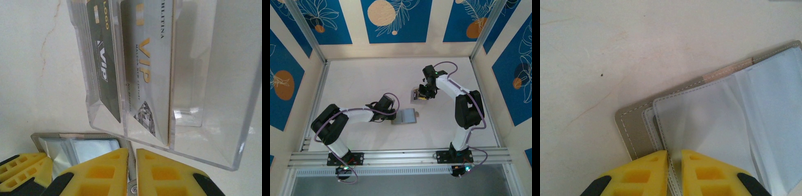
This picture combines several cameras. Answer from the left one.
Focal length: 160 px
In gripper coordinates, the offset from the fingertips to the dark green VIP card located at x=102, y=69 is 0.02 m left, 0.04 m up and 0.05 m forward.
